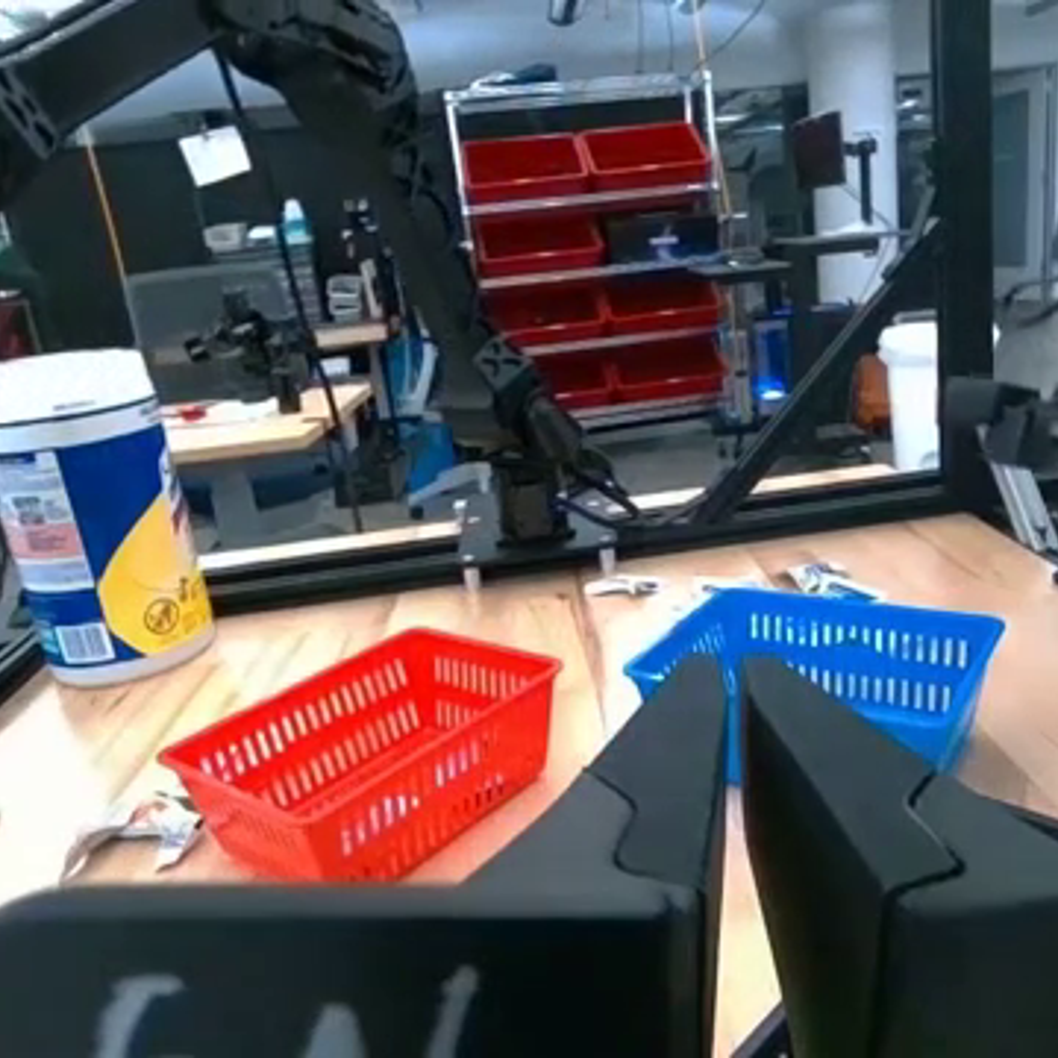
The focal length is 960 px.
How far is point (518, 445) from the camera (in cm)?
72.8
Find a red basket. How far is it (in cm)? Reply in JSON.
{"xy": [336, 745], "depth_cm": 47.6}
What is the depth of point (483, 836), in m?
0.420
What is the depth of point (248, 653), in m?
0.678
